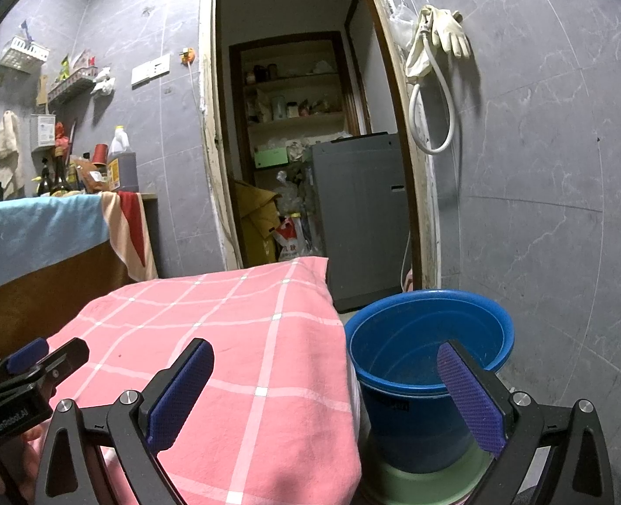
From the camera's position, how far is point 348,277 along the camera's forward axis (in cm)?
130.8

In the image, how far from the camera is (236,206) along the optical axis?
0.978 m

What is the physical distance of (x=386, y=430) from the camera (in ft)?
1.064

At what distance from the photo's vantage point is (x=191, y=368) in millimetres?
89

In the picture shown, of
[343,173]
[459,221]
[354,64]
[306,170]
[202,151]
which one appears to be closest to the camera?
[202,151]

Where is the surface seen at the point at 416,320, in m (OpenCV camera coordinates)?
(0.206, 0.132, 0.482)

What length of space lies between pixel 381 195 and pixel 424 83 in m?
0.587

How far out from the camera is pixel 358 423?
217mm

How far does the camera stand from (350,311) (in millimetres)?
1355

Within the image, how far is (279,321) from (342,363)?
0.082 metres

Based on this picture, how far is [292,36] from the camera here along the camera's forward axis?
1779mm

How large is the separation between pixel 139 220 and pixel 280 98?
1.746m

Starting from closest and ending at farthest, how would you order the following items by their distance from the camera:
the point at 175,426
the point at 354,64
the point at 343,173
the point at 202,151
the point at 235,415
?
the point at 175,426 < the point at 235,415 < the point at 202,151 < the point at 343,173 < the point at 354,64

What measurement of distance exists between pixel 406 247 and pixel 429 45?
36.86 inches

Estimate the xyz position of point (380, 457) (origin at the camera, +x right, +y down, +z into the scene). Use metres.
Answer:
(0.129, 0.385, 0.387)

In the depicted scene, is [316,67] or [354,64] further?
[316,67]

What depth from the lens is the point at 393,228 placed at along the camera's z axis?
4.190ft

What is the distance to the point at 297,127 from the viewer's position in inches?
79.25

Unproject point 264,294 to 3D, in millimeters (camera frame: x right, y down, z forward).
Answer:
(-65, 60, 374)

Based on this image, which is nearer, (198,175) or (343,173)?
(198,175)

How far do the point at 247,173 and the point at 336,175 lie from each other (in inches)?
40.15

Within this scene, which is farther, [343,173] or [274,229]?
[274,229]

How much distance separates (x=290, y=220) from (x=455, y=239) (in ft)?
3.780
